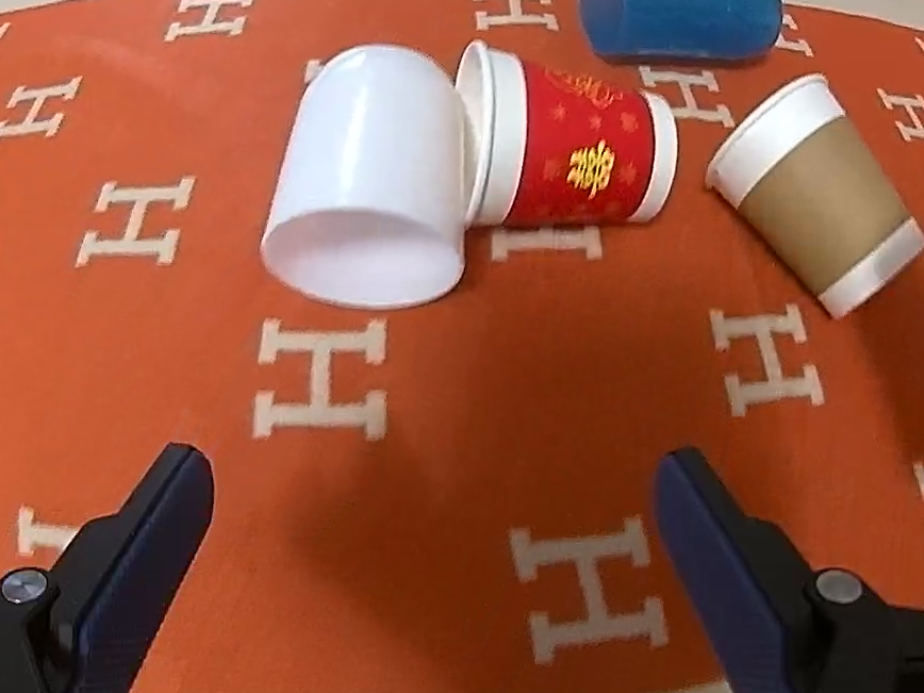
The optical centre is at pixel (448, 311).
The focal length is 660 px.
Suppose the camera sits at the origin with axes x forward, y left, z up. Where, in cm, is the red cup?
(21.9, -4.3, 4.1)
